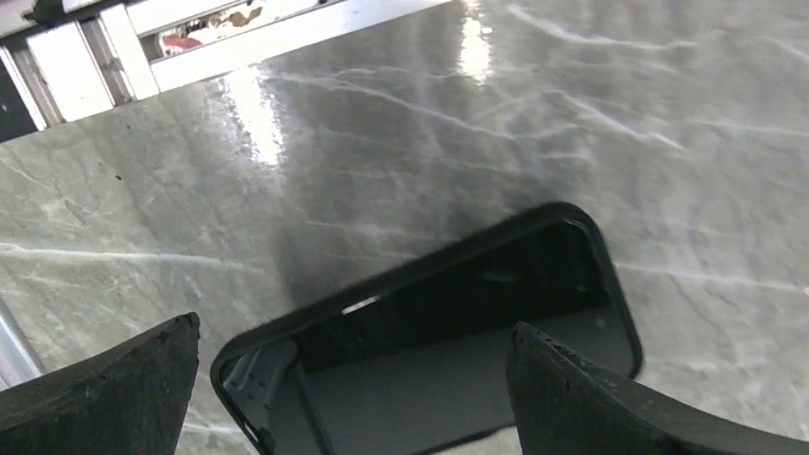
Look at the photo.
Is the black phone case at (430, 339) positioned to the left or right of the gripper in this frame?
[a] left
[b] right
[b]
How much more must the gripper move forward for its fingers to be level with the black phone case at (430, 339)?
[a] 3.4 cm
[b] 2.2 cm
[b]
